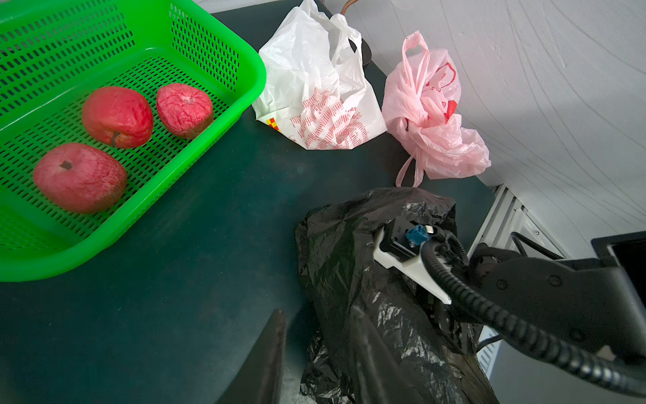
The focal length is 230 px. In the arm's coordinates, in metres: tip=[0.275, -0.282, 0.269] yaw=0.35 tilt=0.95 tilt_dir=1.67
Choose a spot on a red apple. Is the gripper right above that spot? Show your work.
Red apple: at (79, 177)
Spot straight below the gripper: (260, 314)
Offset right in the image ~ -0.212 m
Offset up in the image ~ 0.126 m
Image right, in the arm's axes = (cos(yaw), sin(yaw)) = (cos(0.35), sin(0.35)) = (0.939, 0.343)
Image up, in the arm's axes = (-sin(yaw), cos(yaw)) = (-0.343, 0.939)
Move = offset right * image right + offset up * image up = -0.212 * (0.939, 0.343) + 0.126 * (-0.343, 0.939) = (-0.242, 0.046) m
Target = tip + move = (0.275, -0.282) + (-0.242, 0.046) = (0.033, -0.236) m
Distance to move = sqrt((-0.242)**2 + 0.046**2) = 0.246 m
Lined up (within 0.02 m)? 0.246 >= 0.02, so no
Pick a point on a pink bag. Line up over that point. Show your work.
Pink bag: at (449, 150)
Spot straight below the gripper: (260, 314)
Offset right in the image ~ 0.264 m
Offset up in the image ~ 0.223 m
Image right, in the arm's axes = (cos(yaw), sin(yaw)) = (cos(0.35), sin(0.35)) = (0.939, 0.343)
Image up, in the arm's axes = (-sin(yaw), cos(yaw)) = (-0.343, 0.939)
Move = offset right * image right + offset up * image up = 0.264 * (0.939, 0.343) + 0.223 * (-0.343, 0.939) = (0.171, 0.300) m
Target = tip + move = (0.275, -0.282) + (0.171, 0.300) = (0.446, 0.018) m
Distance to move = sqrt(0.171**2 + 0.300**2) = 0.345 m
Lined up before moving (within 0.02 m)? 0.345 >= 0.02, so no
